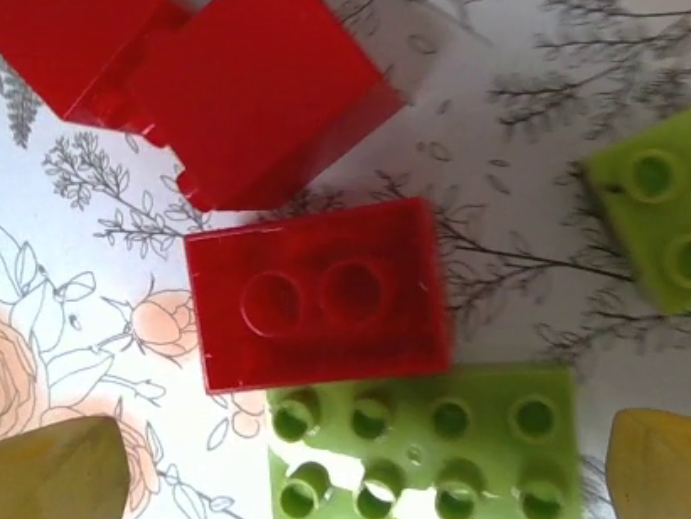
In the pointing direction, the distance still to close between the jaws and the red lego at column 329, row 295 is 35 mm.
